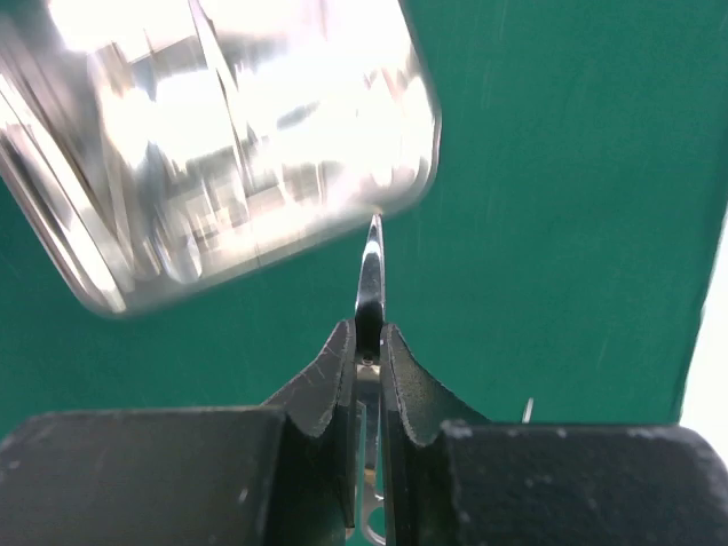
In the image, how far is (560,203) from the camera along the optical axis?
0.897 feet

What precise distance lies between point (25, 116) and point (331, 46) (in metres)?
0.185

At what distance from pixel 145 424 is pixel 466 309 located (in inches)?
10.63

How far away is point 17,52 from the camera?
0.853 ft

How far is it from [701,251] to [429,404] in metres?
0.284

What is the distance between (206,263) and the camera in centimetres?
28.5

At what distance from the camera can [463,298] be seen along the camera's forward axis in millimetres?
289

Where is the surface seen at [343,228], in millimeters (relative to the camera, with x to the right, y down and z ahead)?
(-12, -27, 279)

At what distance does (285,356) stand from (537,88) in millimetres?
227

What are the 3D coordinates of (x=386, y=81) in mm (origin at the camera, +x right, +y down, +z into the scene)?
(13, -110, 260)

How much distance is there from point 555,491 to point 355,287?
260 millimetres

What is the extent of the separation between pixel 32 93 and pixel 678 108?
1.237 ft

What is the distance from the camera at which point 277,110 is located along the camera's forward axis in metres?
0.265

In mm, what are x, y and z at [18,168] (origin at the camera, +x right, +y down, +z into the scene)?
(-209, -63, 274)

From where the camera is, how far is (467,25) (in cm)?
25.2

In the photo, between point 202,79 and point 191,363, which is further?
point 191,363

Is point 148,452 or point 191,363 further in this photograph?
point 191,363

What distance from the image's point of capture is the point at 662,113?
260 millimetres

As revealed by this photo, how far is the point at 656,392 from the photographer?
0.301 meters

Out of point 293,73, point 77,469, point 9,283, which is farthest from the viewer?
point 9,283

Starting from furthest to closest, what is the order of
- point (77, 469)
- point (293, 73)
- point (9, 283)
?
point (9, 283)
point (293, 73)
point (77, 469)

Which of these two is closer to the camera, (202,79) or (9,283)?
(202,79)

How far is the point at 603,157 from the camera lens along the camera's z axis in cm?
26.6
